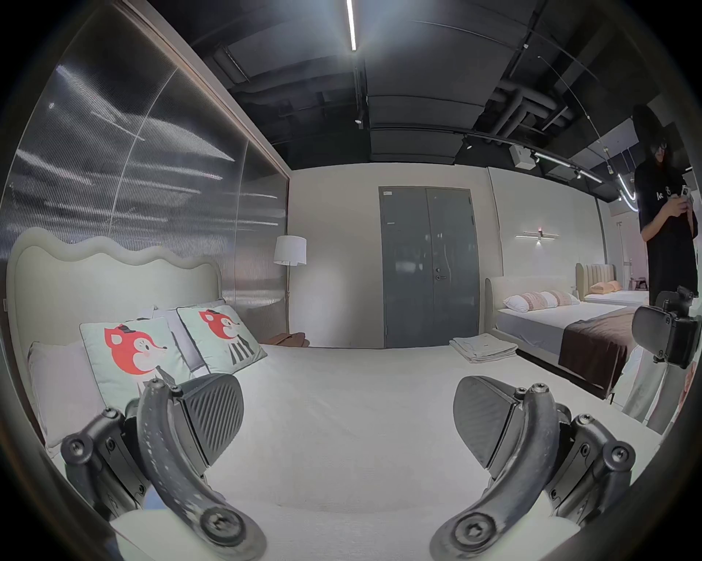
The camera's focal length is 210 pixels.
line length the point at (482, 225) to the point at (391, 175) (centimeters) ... 158
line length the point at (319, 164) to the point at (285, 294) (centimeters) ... 209
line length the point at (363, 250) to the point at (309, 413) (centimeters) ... 246
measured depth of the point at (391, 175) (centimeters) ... 285
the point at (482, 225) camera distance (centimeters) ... 269
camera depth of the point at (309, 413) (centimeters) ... 57
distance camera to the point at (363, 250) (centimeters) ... 286
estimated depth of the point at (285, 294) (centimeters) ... 281
